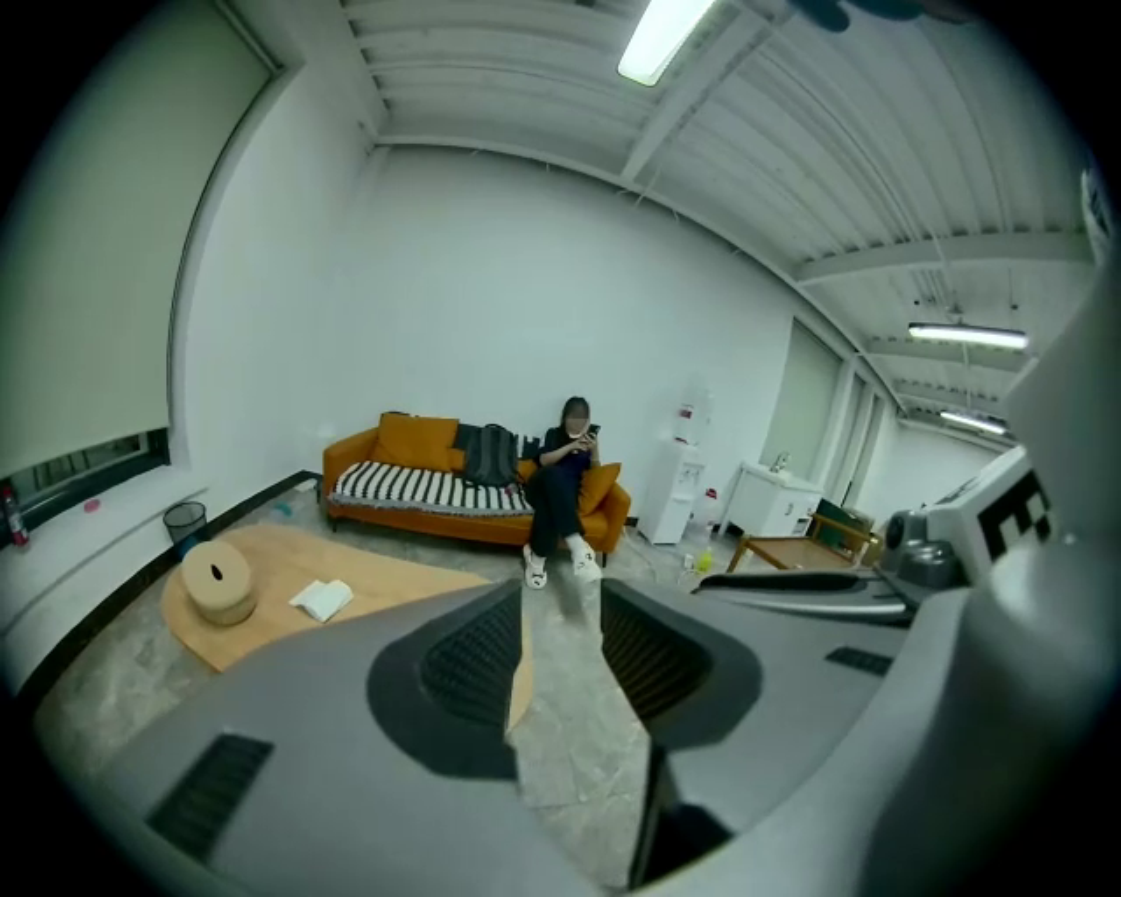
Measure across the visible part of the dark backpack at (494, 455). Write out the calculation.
Actual size: about 31.4 cm
Edge pixels: (466, 455), (515, 455)
Apparent size = 515 - 466 = 49 px
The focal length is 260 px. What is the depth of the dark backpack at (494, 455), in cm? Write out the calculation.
Depth = focal length * actual size / apparent size = 260 * 31.4 / 49 = 166.6 cm
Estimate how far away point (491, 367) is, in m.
1.723
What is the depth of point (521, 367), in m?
1.763
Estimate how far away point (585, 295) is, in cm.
171.8
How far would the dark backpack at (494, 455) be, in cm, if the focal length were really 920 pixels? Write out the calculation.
Depth = focal length * actual size / apparent size = 920 * 31.4 / 49 = 589.6 cm
